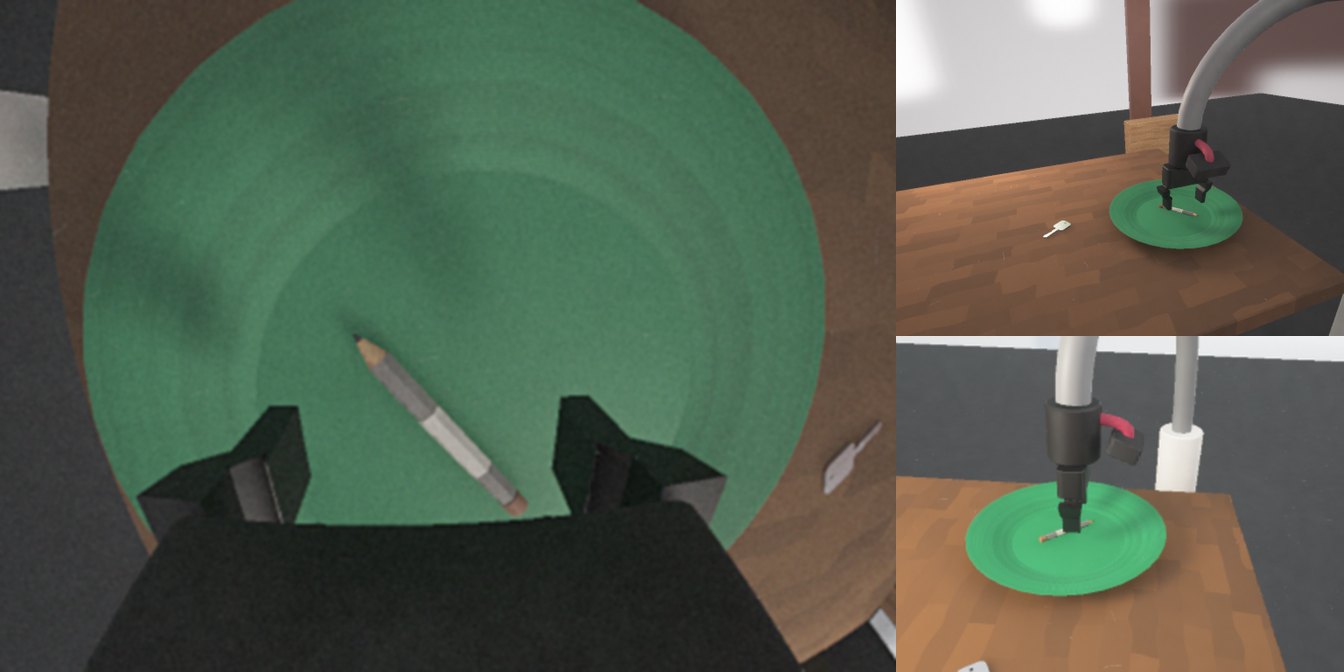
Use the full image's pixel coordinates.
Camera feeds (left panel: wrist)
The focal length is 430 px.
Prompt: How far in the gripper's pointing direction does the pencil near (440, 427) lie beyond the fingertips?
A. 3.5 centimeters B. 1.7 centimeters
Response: B.

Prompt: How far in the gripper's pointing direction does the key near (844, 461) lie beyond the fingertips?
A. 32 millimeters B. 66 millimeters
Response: A.

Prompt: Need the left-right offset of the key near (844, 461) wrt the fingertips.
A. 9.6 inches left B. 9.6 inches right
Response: B.

